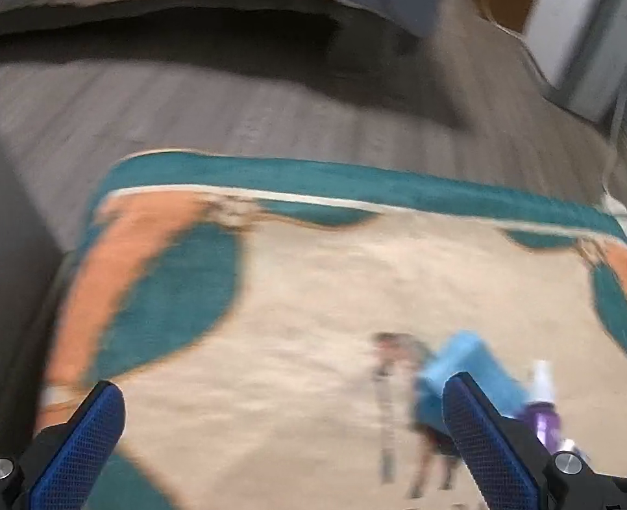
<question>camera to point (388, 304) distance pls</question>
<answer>~10.5 inches</answer>
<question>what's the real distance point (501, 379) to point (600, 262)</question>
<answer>~7.3 inches</answer>
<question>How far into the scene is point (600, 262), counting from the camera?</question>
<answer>~12.0 inches</answer>
